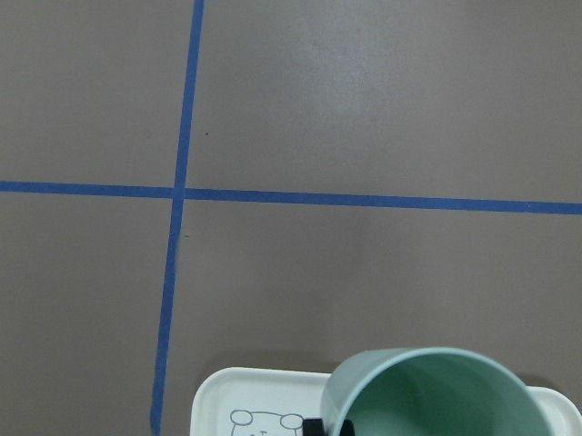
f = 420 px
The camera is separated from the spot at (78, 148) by 39.3cm.
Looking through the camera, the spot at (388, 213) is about 37.3cm away.
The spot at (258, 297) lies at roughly 36.6cm from the camera.
